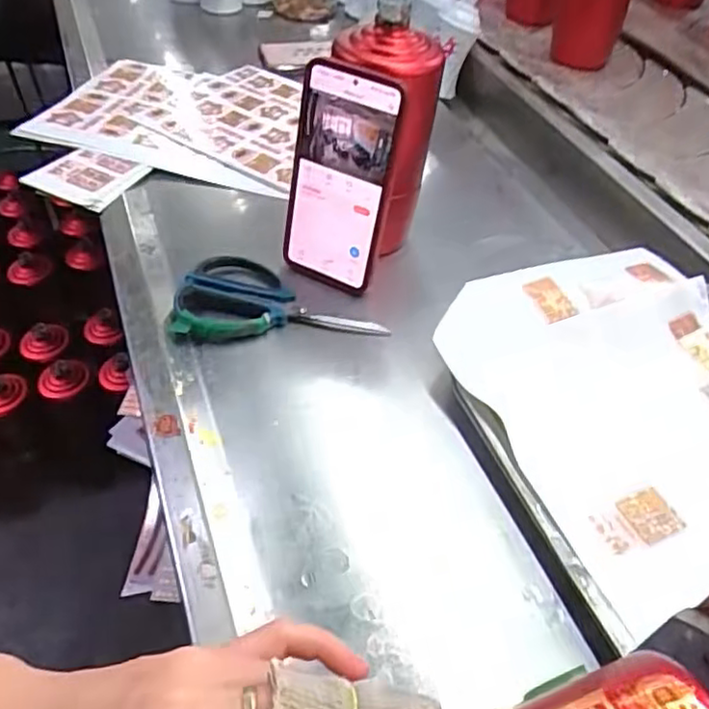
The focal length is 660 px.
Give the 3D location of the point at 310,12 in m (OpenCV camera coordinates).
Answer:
(-0.068, -0.530, 1.017)

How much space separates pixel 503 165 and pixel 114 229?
43.8 cm

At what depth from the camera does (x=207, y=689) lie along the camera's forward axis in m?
0.221

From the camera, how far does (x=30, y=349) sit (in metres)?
1.061

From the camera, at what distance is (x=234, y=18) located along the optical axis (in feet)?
3.323

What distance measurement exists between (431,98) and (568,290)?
0.184m

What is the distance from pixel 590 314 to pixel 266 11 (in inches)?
30.97

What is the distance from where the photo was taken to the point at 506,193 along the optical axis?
2.324 feet

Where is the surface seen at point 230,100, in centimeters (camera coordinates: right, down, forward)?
(-14.6, -29.9, 77.3)

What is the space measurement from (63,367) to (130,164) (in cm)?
47.2

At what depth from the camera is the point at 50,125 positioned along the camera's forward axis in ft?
2.190

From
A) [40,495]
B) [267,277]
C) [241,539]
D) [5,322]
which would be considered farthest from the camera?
[5,322]

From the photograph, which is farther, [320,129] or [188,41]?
[188,41]

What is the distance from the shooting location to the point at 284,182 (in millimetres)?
652

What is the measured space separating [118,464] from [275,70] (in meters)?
0.643

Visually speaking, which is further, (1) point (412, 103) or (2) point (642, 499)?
(1) point (412, 103)

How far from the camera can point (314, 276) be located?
55.9 cm

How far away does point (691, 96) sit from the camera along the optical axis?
802mm

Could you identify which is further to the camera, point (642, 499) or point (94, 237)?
point (94, 237)

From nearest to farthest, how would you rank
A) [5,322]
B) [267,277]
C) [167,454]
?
[167,454]
[267,277]
[5,322]

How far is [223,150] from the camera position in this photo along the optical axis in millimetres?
688

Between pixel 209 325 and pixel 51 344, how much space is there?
657 millimetres

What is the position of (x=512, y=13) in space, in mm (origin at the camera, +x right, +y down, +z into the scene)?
(237, -510, 984)
